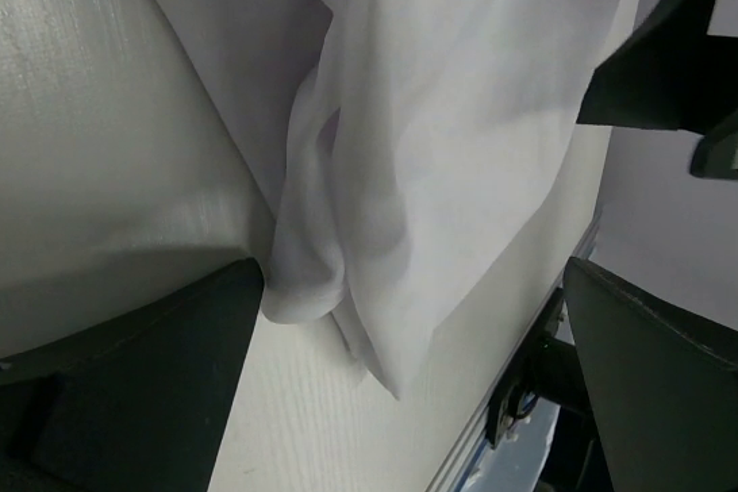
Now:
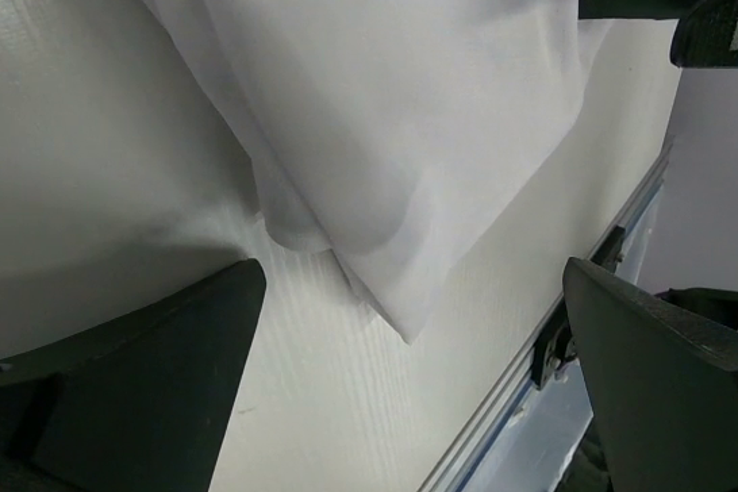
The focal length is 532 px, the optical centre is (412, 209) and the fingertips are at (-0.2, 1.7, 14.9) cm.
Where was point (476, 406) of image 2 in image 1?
[435, 471]
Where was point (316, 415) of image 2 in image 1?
[306, 477]
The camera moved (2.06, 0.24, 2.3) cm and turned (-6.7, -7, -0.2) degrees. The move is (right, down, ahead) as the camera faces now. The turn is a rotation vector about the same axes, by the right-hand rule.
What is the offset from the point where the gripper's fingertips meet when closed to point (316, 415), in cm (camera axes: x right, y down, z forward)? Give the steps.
Same point in image 1: (306, 477)
Lens distortion: small
With the camera's turn undone = (306, 477) rotated by (6.7, 7, 0.2) degrees = (375, 399)
Shift in x = 375 - 316 = 59 px
Pixels from centre = 375 - 412 = -37 px
Depth = (focal length * move right - pixels from centre * move ahead) / shift = (532 * 2.06 - (-37) * 2.3) / 59 = (1095.92 - (-85.1)) / 59 = 1181.02 / 59 = 20.0 cm
Right of the camera = (x - centre x) * depth / focal length = (316 - 412) * 20.0 / 532 = -3.6 cm
Down from the camera = (y - centre y) * depth / focal length = (415 - 209) * 20.0 / 532 = 7.7 cm
Offset = (right, down, depth) - fingertips = (-3.6, 7.7, 20.0) - (-0.2, 1.7, 14.9) = (-3.4, 6.0, 5.1) cm
Between the fingers? no
